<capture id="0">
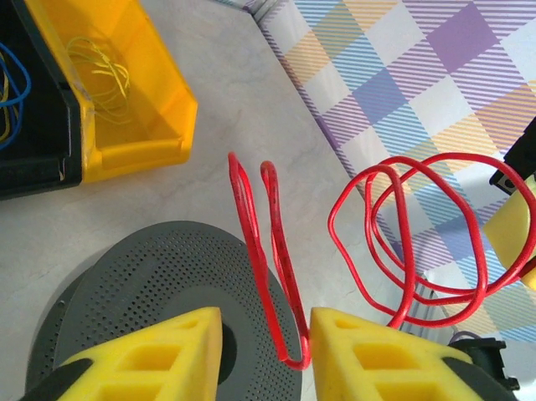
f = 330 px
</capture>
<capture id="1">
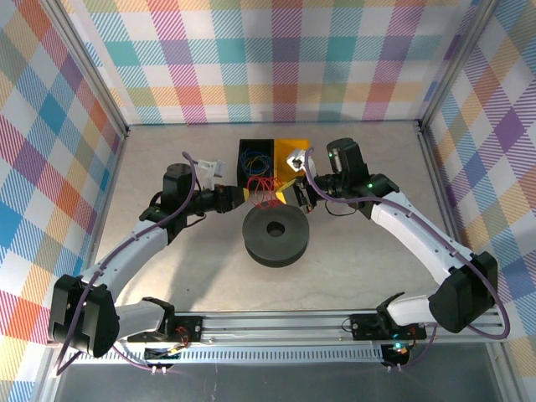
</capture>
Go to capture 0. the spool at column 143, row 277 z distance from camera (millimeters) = 228
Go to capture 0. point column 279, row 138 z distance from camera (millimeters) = 580
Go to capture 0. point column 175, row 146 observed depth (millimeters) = 341
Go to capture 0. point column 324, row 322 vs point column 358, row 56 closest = point column 324, row 322
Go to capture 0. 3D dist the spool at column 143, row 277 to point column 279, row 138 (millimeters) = 403
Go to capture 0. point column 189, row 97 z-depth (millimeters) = 335
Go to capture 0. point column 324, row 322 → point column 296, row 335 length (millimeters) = 241
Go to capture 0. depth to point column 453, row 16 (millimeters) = 607
